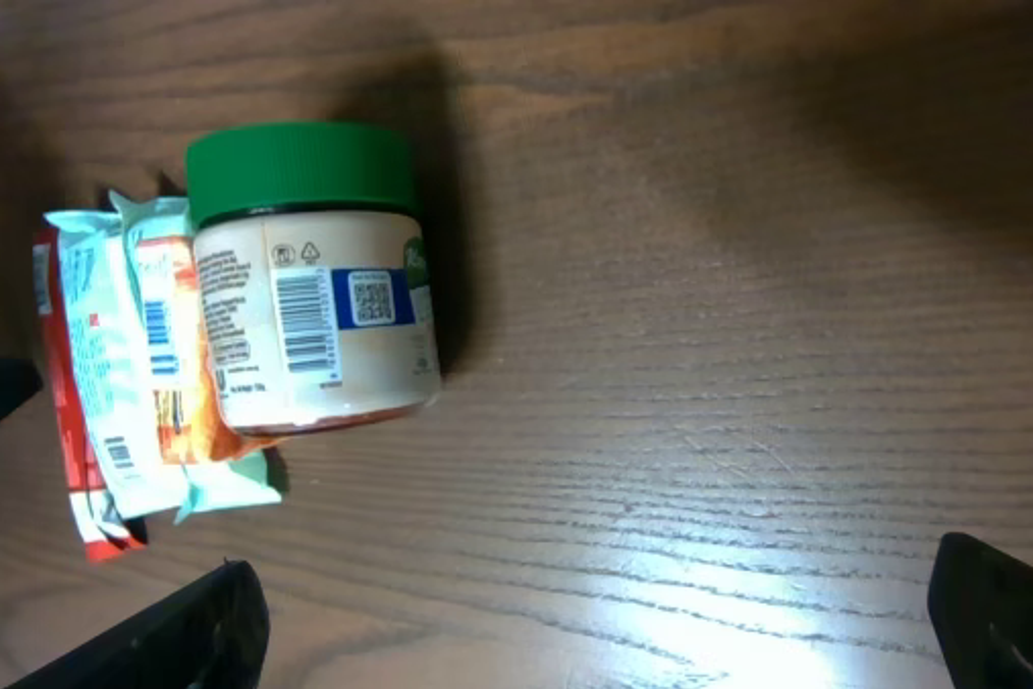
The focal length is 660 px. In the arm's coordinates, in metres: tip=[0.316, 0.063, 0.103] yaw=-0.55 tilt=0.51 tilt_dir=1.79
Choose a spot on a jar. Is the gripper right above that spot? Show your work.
Jar: at (308, 245)
Going straight down, the gripper lands at: (719, 454)
Error right in the image ≈ -0.102 m
Error up in the image ≈ 0.061 m
Image right, in the arm's axes = (cos(yaw), sin(yaw)) = (cos(-0.55), sin(-0.55)) = (0.853, -0.523)
Image up, in the arm's axes = (-sin(yaw), cos(yaw)) = (0.523, 0.853)
Move = error right × image right + error up × image up = -0.102 × (0.853, -0.523) + 0.061 × (0.523, 0.853) = (-0.055, 0.105) m
Target = tip + move = (0.316, 0.063) + (-0.055, 0.105) = (0.261, 0.168) m
Length of the move = √((-0.055)² + 0.105²) = 0.119 m
Lined up (within 0.02 m)? 0.119 ≥ 0.02, so no
